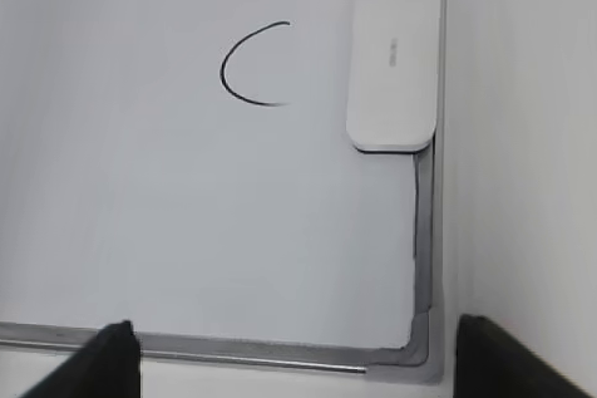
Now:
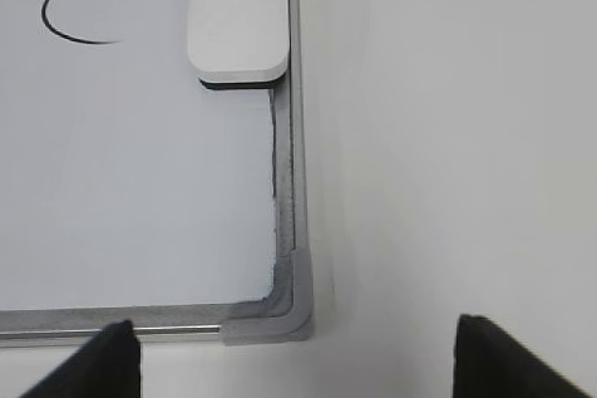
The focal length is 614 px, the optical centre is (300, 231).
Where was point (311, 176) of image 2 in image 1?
[447, 238]
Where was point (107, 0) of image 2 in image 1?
[275, 64]
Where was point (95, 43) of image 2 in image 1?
[266, 104]
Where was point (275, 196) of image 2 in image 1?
[415, 256]
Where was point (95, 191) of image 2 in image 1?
[265, 240]
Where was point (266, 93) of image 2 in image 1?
[411, 158]
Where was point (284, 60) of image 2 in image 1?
[429, 136]
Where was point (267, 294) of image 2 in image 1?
[405, 344]
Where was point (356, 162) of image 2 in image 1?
[489, 227]
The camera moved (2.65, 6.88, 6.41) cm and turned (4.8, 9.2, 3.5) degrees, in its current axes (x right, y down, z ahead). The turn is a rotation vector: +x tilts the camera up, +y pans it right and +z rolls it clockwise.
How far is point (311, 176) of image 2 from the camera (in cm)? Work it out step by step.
Same point in image 1: (447, 238)
Lens distortion: small
Without the rotation = (447, 238) rotated by (-4.8, -9.2, -3.5) degrees = (348, 283)
Disparity in y = 283 - 176 = 107 px
Pixels from centre = 283 - 231 = 52 px
Depth = (focal length * move down - pixels from centre * move ahead) / disparity = (614 * 6.88 - 52 * 6.41) / 107 = (4224.32 - 333.32) / 107 = 3891 / 107 = 36.4 cm
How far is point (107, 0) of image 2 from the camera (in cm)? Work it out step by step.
Same point in image 1: (275, 64)
Lens distortion: small
Without the rotation = (275, 64) rotated by (-4.8, -9.2, -3.5) degrees = (167, 120)
Disparity in y = 120 - 0 = 120 px
Pixels from centre = 120 - 231 = -111 px
Depth = (focal length * move down - pixels from centre * move ahead) / disparity = (614 * 6.88 - (-111) * 6.41) / 120 = (4224.32 - (-711.51)) / 120 = 4935.83 / 120 = 41.1 cm
